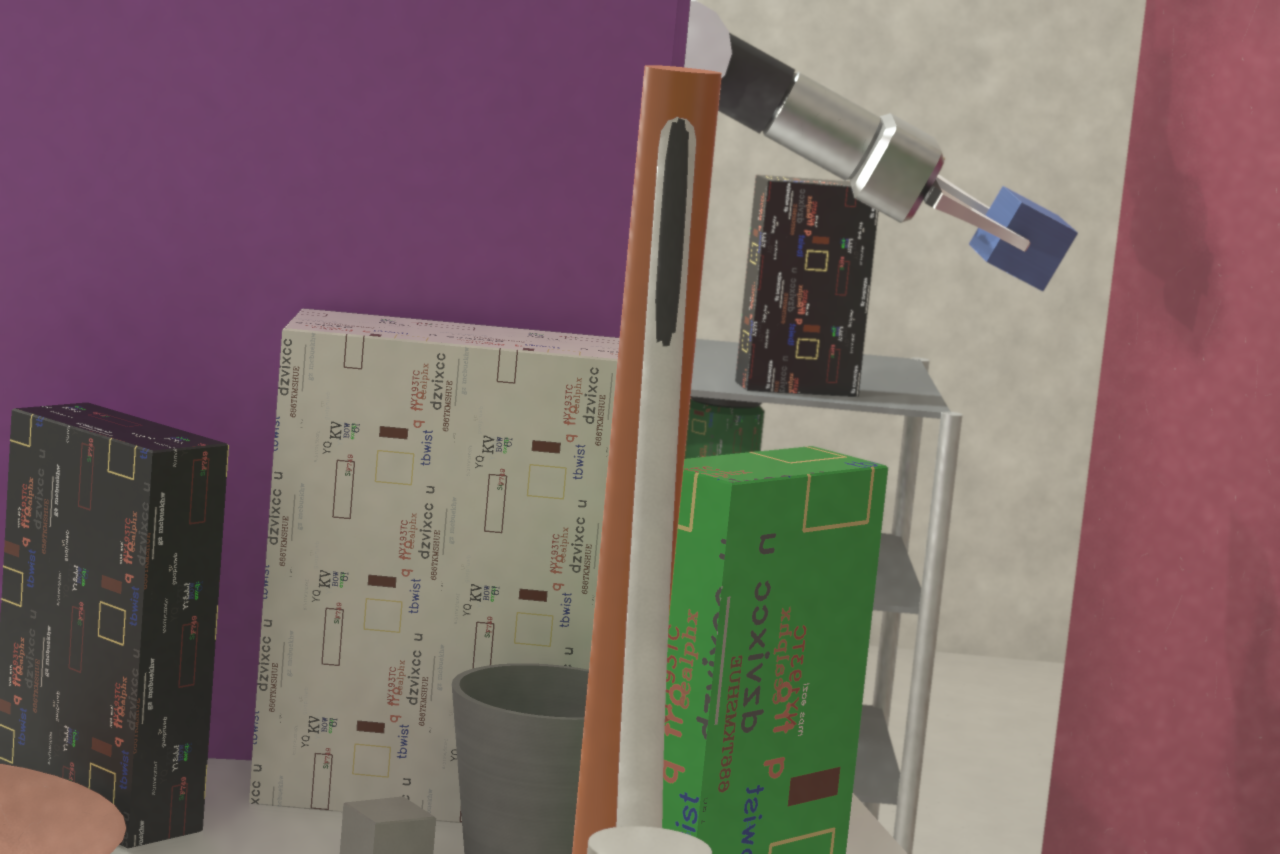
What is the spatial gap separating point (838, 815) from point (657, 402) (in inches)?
15.79

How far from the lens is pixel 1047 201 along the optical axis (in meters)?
4.620

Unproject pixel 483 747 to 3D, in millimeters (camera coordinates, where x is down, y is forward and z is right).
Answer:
(124, 1097, -60)

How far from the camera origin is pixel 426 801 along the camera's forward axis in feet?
3.895

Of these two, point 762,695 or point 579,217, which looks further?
point 579,217

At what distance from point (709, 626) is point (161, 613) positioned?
0.226 metres

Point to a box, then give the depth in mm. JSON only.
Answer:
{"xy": [419, 542], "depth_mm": 1167}

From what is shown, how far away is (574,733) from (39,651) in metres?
0.228

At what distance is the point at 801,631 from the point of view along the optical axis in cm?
106.4

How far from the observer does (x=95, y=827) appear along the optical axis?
109.1 centimetres

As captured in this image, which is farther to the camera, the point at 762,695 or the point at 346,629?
the point at 346,629

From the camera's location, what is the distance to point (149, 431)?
112.8cm

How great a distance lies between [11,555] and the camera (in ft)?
3.796

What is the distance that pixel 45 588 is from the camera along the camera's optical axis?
1143mm

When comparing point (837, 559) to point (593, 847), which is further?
point (837, 559)

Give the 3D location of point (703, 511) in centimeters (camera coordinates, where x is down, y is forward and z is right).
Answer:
(3.1, 103.1, 2.3)

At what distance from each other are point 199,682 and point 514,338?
192 mm

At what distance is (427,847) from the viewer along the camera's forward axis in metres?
1.111
